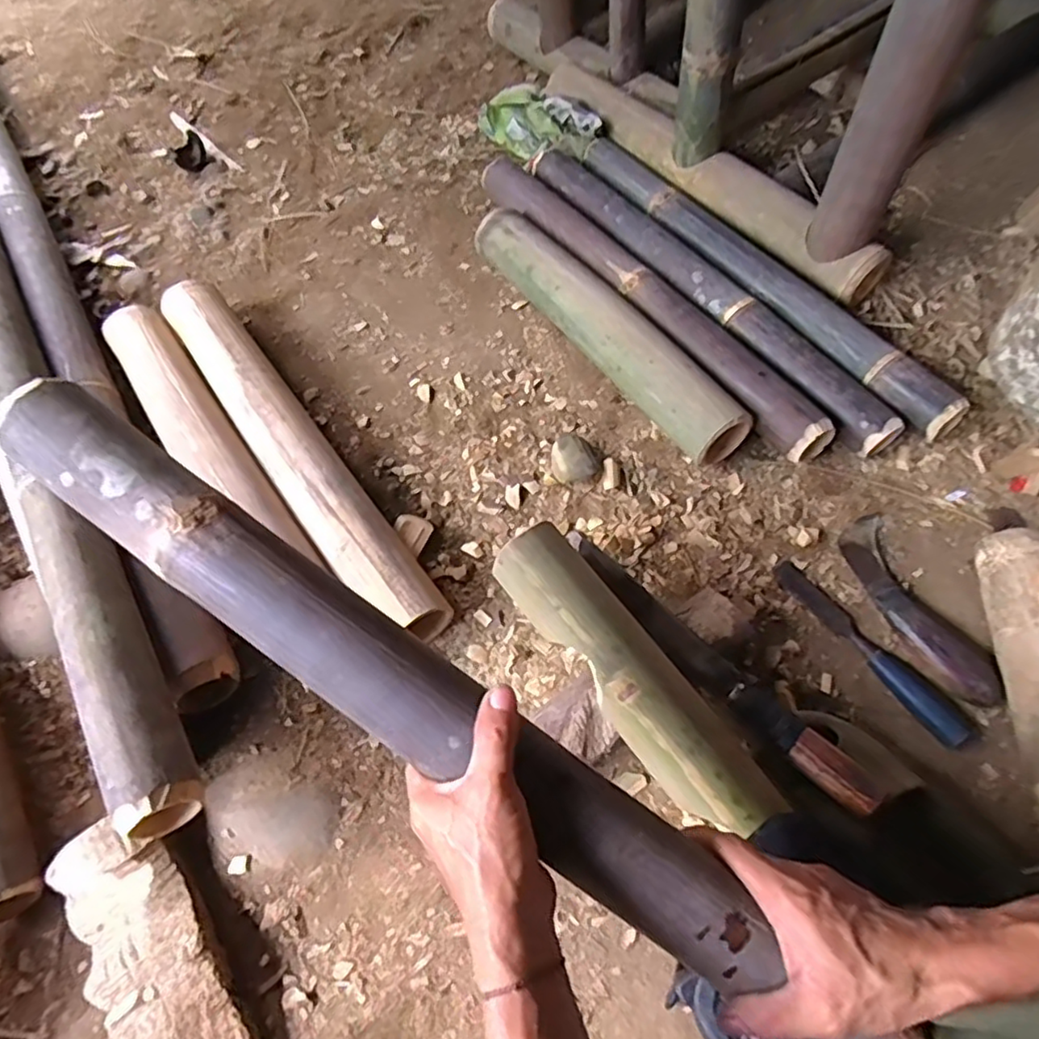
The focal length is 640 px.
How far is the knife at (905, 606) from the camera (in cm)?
65.5
